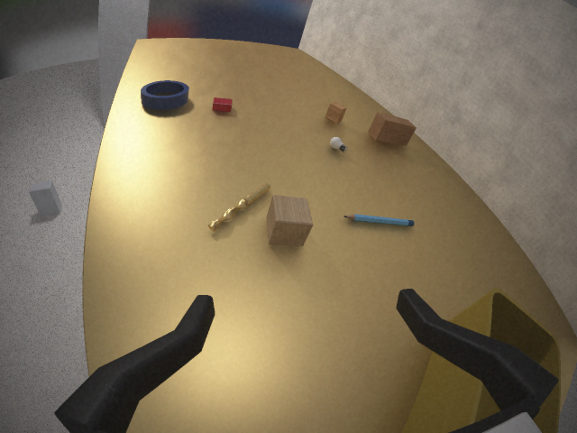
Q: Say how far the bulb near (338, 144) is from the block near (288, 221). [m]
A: Around 0.248 meters.
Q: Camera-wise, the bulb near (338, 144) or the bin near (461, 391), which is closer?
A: The bin.
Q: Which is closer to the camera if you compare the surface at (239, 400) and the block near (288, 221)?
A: The surface at (239, 400).
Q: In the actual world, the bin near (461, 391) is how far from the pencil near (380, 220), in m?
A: Around 0.242 meters.
